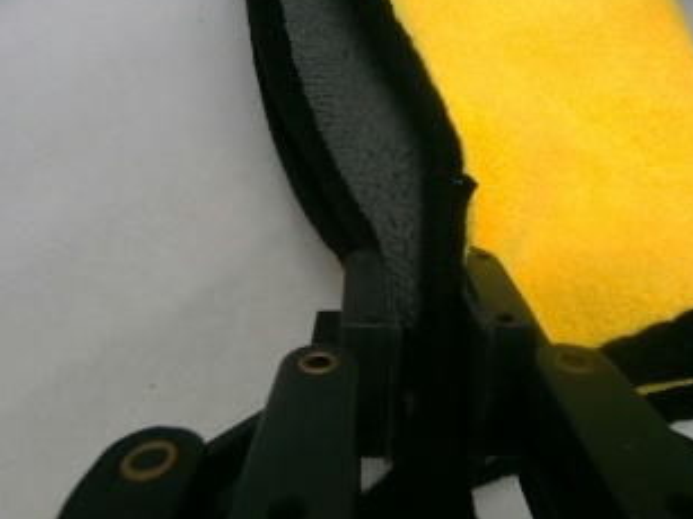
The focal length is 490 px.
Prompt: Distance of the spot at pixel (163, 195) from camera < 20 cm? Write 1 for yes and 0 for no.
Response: 1

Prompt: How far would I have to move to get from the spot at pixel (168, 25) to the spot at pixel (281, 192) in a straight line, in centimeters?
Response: 6.8 cm

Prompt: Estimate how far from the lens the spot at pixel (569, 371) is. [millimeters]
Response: 67 mm

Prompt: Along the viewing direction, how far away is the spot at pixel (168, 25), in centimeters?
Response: 15.4 cm

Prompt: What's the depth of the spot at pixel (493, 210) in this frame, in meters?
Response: 0.127 m

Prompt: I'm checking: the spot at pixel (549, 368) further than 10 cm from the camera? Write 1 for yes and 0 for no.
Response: 0

